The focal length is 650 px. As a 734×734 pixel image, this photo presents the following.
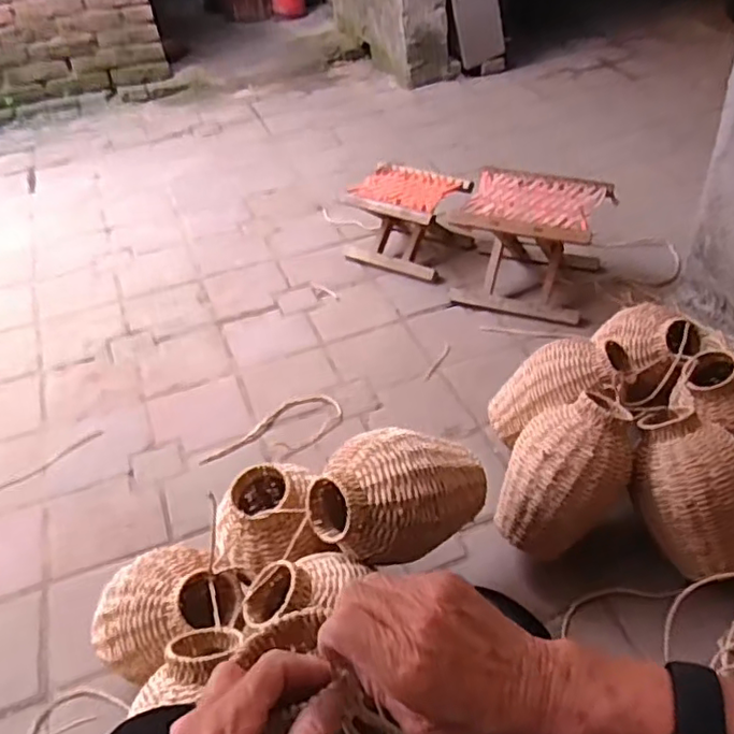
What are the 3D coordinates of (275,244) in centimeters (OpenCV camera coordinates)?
(-26.1, -35.3, 199.0)

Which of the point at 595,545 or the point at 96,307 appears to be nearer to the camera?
the point at 595,545

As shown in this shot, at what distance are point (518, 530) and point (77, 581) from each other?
2.415ft

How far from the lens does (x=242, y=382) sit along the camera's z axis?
1.506m

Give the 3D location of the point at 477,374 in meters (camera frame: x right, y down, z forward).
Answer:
(0.248, 0.018, 1.444)

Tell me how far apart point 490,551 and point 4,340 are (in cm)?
132.0

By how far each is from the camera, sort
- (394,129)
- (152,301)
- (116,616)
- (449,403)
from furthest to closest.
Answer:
(394,129)
(152,301)
(449,403)
(116,616)

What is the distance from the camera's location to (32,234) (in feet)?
7.163

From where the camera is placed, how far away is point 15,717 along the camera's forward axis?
37.21 inches

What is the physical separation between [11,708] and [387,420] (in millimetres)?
787

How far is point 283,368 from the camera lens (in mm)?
1524

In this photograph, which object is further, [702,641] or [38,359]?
[38,359]

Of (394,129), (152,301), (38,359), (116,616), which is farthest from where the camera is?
(394,129)

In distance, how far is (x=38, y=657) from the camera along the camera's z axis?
3.332ft

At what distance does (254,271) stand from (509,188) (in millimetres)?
731

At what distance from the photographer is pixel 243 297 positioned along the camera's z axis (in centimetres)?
178.9

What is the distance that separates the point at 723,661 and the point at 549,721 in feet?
2.488

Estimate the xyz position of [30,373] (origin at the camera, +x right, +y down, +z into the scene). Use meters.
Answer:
(-0.773, 0.021, 1.600)

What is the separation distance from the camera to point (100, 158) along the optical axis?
8.713 ft

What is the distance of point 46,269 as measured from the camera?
1.994 metres

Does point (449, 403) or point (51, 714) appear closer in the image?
point (51, 714)

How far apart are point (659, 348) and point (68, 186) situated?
214.7cm

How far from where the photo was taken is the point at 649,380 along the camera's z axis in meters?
1.111
